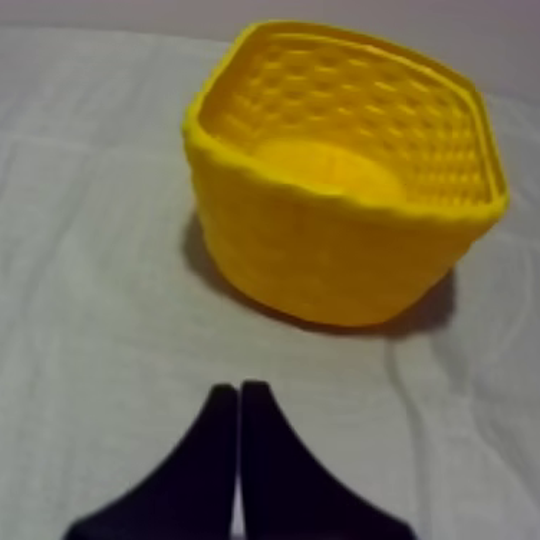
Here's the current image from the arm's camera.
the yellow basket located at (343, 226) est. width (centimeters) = 16.4
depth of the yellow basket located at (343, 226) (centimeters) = 26.7
